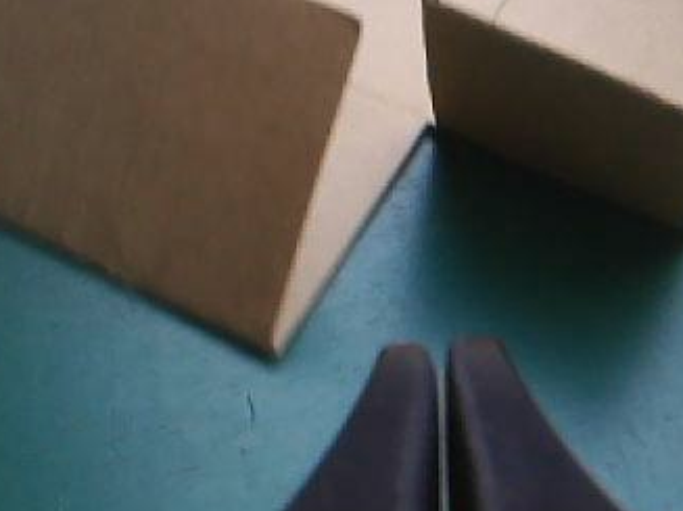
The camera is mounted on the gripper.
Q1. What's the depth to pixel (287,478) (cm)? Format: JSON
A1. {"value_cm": 29.2}

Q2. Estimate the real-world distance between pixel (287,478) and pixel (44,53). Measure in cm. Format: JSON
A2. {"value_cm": 14.8}

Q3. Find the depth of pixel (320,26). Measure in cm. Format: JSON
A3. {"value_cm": 28.7}

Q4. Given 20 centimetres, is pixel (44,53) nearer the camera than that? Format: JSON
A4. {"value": false}

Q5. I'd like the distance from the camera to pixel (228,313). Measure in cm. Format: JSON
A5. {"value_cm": 31.7}

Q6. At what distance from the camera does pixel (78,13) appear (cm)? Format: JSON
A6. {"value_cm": 31.5}

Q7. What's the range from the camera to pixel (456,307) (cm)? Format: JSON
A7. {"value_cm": 32.3}

